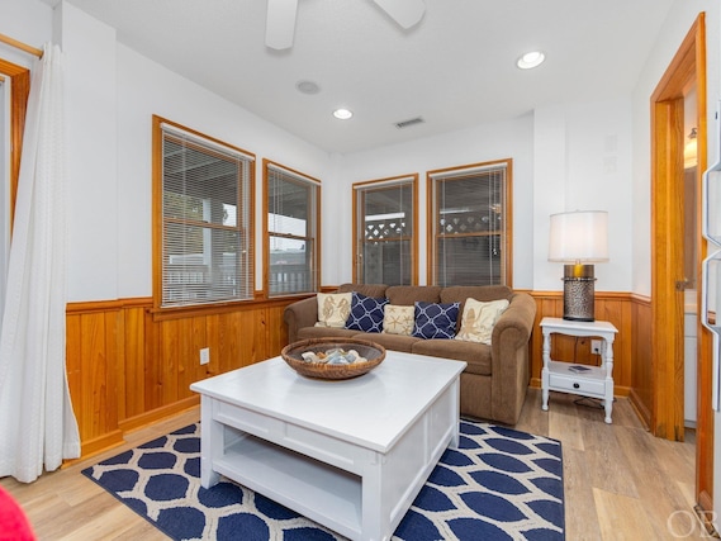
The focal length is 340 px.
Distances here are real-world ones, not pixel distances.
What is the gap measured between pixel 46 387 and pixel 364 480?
1742 mm

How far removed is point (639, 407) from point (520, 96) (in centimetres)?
259

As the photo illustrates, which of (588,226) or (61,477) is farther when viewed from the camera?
(588,226)

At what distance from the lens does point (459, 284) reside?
3563 mm

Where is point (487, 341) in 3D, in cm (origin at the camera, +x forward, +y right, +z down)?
(257, 98, 54)

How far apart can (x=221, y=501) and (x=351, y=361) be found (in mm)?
849

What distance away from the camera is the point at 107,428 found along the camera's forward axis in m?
2.11

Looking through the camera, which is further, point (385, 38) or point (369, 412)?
point (385, 38)

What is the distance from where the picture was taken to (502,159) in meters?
3.30

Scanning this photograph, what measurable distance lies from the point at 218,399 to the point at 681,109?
3.15 m

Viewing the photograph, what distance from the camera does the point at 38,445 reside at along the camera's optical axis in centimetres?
177

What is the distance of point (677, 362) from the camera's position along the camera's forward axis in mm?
2011

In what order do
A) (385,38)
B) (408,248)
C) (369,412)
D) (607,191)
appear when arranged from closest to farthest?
(369,412) → (385,38) → (607,191) → (408,248)

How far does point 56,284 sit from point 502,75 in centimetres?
315

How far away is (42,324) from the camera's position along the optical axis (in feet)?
5.88

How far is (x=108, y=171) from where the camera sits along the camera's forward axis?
2.14 metres

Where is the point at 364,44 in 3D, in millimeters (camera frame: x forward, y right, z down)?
(2224, 31, -1473)

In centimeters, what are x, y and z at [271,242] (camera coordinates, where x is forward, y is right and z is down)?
(346, -88, -28)

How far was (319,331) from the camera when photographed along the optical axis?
3192mm

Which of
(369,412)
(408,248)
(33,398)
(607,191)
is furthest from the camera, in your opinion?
(408,248)

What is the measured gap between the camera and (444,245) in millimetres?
3665

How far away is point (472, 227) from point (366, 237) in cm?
128
